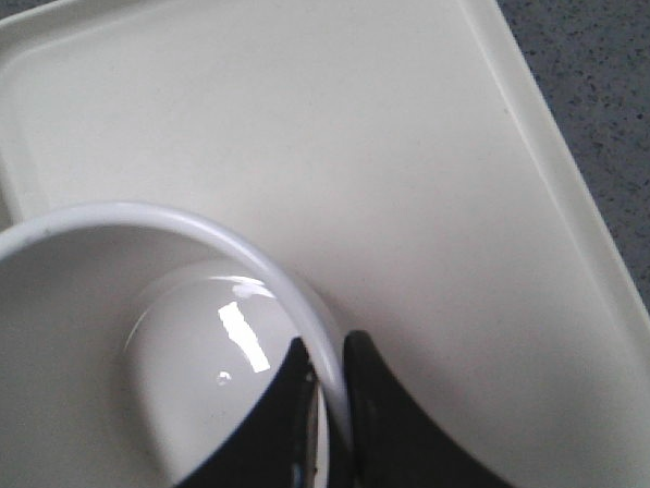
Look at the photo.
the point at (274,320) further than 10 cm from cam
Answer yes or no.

Yes

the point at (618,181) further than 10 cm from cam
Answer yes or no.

Yes

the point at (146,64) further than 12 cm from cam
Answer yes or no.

Yes

